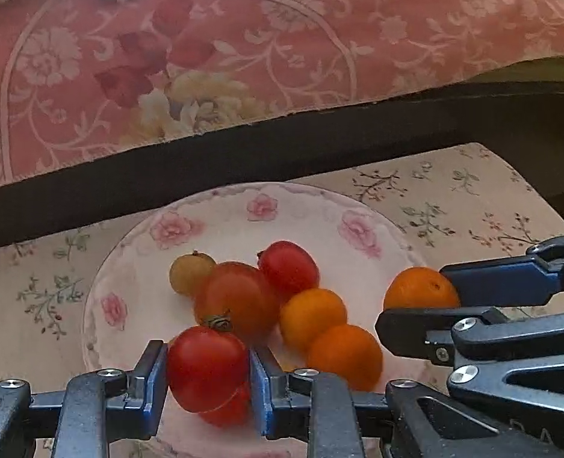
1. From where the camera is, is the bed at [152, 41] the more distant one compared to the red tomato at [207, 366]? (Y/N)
Y
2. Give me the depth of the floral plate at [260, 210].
approximately 28.0cm
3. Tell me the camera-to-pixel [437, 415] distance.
approximately 8.9cm
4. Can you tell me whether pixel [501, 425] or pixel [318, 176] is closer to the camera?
pixel [501, 425]
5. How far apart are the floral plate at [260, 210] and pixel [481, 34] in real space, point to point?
approximately 23.9cm
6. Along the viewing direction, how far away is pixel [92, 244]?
approximately 28.6cm
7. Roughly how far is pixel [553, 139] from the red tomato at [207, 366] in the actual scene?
approximately 46.2cm
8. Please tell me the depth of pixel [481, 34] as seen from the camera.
approximately 32.2cm
